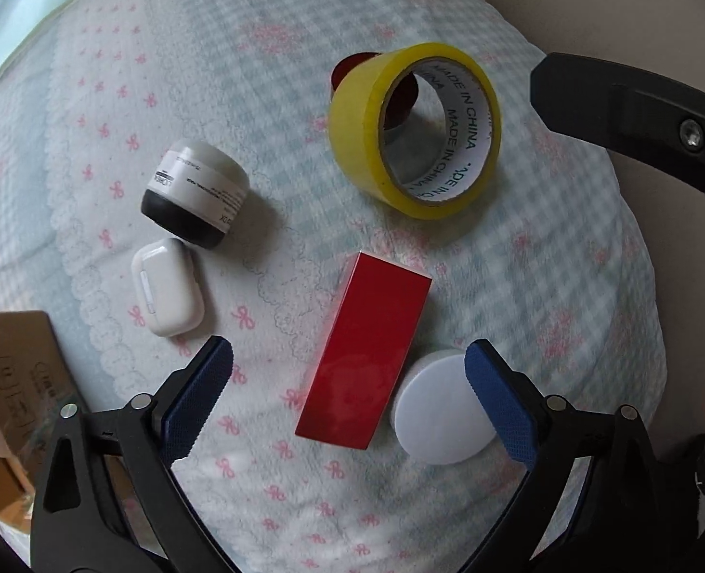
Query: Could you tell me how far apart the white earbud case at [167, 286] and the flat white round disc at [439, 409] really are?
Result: 16.6 cm
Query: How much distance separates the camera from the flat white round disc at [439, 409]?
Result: 14.4 cm
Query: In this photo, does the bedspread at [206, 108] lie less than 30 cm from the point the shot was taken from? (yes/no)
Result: Yes
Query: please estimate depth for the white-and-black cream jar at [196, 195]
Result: 12.2 cm
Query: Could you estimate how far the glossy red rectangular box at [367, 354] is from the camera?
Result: 14.4 cm
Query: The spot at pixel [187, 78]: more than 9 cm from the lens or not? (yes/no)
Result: Yes
